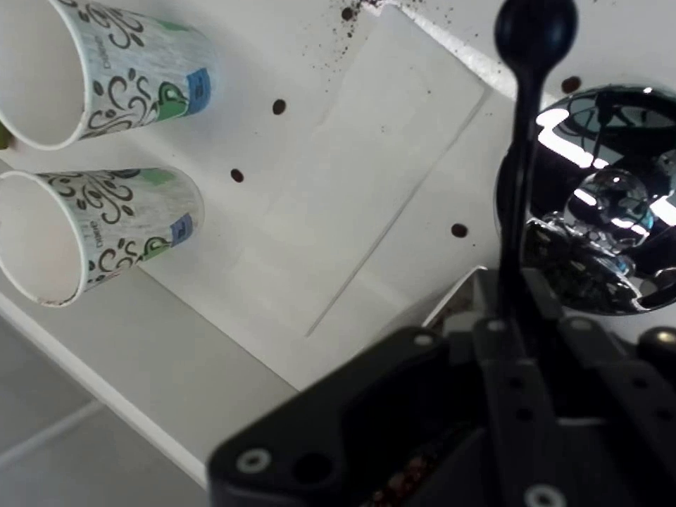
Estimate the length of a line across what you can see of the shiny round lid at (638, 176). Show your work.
Real size ≈ 12.4 cm
Edges: (623, 314), (648, 87)
Size in the image = √((648 − 623)² + (314 − 87)²) = 228 px
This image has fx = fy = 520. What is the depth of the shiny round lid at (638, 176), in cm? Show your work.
Depth = focal length × real size ÷ size in the image = 520 × 12.4 ÷ 228 = 28.3 cm
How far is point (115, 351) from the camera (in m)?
0.380
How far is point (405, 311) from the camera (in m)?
0.366
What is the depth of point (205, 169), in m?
0.398
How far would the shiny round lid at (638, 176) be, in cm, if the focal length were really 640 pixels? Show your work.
Depth = focal length × real size ÷ size in the image = 640 × 12.4 ÷ 228 = 34.8 cm
